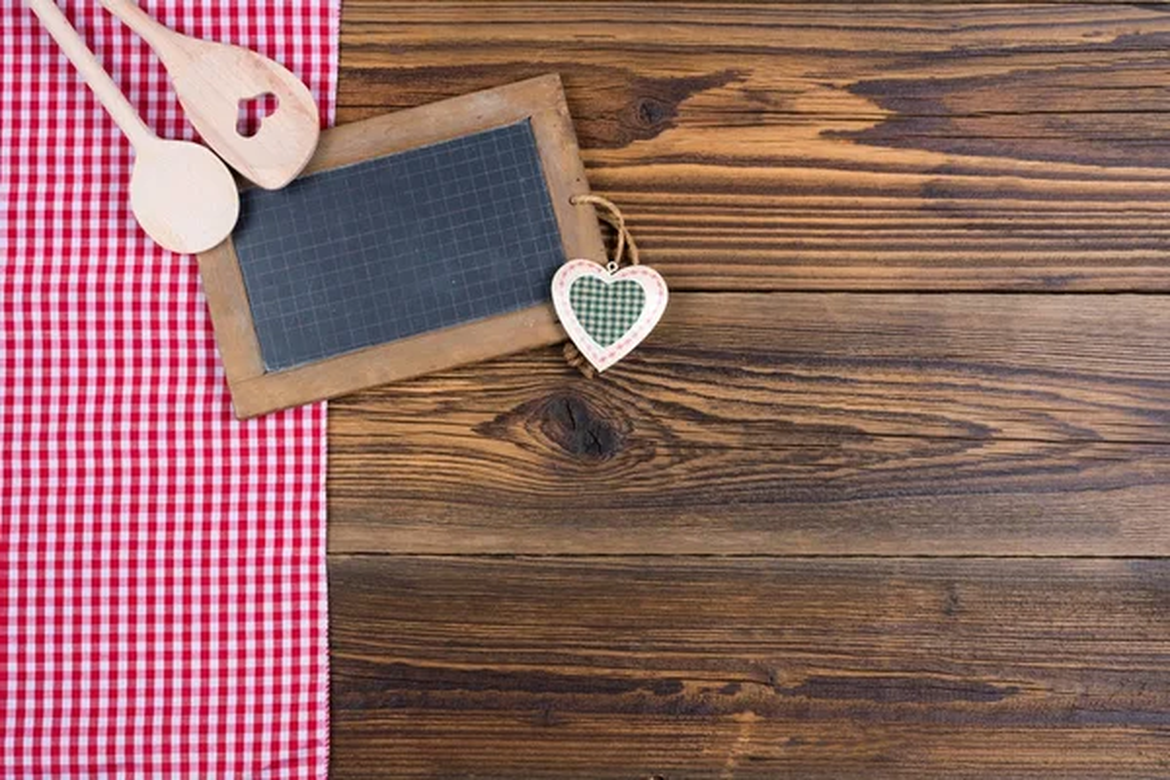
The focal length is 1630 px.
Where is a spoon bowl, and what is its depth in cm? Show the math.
Position in the image: (184, 195)
Opposite edges: (145, 145), (219, 242)
Size in the image = sqrt((219 - 145)**2 + (242 - 145)**2) = 122 px
Actual size ~ 6.5 cm
Depth = focal length * actual size / size in the image = 1630 * 6.5 / 122 = 86.8 cm
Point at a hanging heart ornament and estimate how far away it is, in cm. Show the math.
Position in the image: (609, 297)
Opposite edges: (605, 369), (611, 203)
Size in the image = sqrt((611 - 605)**2 + (369 - 203)**2) = 166 px
Actual size ~ 9.0 cm
Depth = focal length * actual size / size in the image = 1630 * 9.0 / 166 = 88.4 cm
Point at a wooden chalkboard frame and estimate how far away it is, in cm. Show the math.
Position in the image: (429, 344)
Opposite edges: (234, 398), (570, 125)
Size in the image = sqrt((570 - 234)**2 + (398 - 125)**2) = 433 px
Actual size ~ 23.4 cm
Depth = focal length * actual size / size in the image = 1630 * 23.4 / 433 = 88.1 cm
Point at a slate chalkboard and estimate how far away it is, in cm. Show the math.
Position in the image: (402, 250)
Opposite edges: (223, 351), (578, 153)
Size in the image = sqrt((578 - 223)**2 + (351 - 153)**2) = 406 px
Actual size ~ 22.0 cm
Depth = focal length * actual size / size in the image = 1630 * 22.0 / 406 = 88.3 cm
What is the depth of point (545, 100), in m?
0.889
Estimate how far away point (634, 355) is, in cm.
90.2
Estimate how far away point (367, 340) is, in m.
0.882
